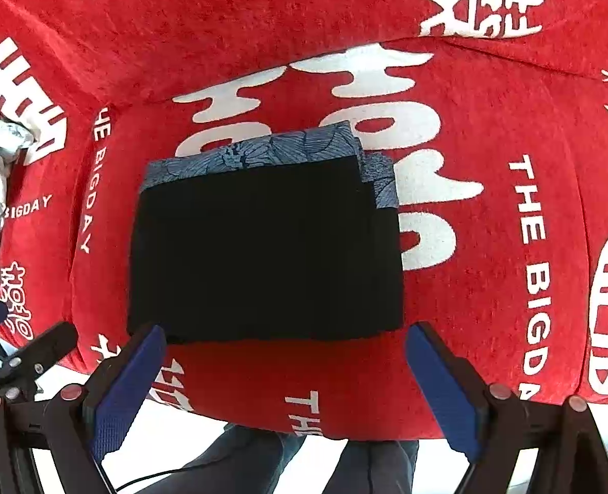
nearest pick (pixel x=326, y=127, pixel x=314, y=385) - Pixel x=326, y=127
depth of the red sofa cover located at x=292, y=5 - 27.9cm
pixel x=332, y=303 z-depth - 29.0cm
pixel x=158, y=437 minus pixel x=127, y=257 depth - 57.2cm
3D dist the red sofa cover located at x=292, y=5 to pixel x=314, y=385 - 42.9cm
